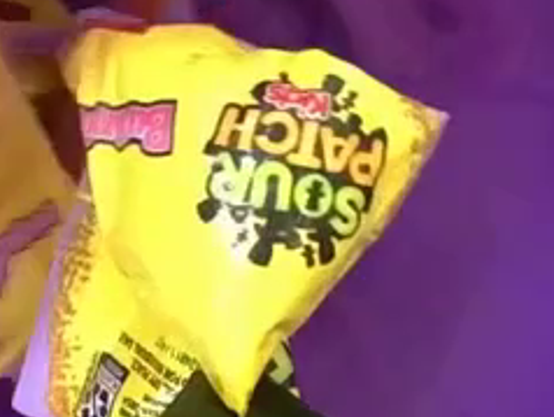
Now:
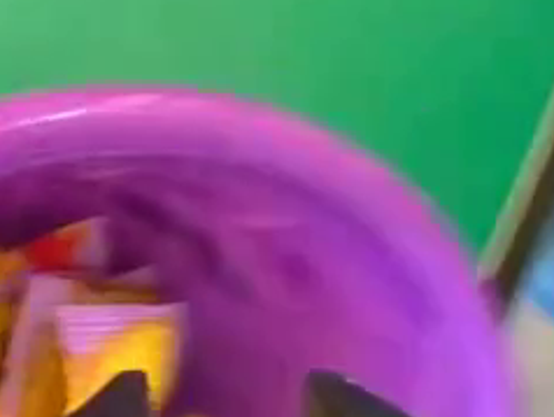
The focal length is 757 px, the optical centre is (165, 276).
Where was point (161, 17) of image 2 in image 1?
out of view
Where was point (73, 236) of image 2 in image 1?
out of view
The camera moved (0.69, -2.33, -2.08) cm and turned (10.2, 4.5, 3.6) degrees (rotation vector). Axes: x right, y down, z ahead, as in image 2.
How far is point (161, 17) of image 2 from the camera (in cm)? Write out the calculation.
In image 1: out of view, so can't triangulate
Estimated depth ≈ 24.0 cm
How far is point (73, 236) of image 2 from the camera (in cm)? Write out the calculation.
In image 1: out of view, so can't triangulate
Estimated depth ≈ 20.2 cm
